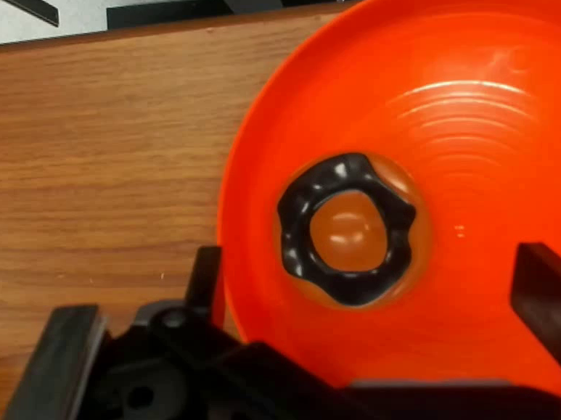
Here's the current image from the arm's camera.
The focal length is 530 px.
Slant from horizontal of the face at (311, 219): 5°
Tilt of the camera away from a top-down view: 10°
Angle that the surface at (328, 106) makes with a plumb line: 85°
